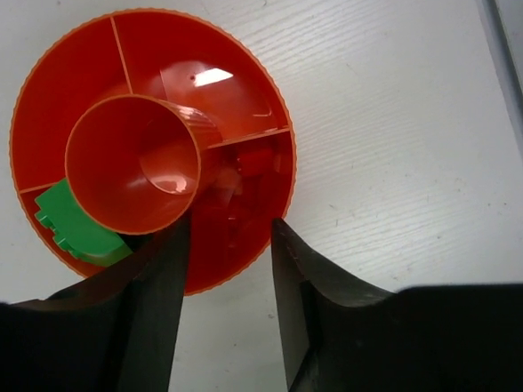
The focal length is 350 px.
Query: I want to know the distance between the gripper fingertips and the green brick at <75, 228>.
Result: 7.4 cm.
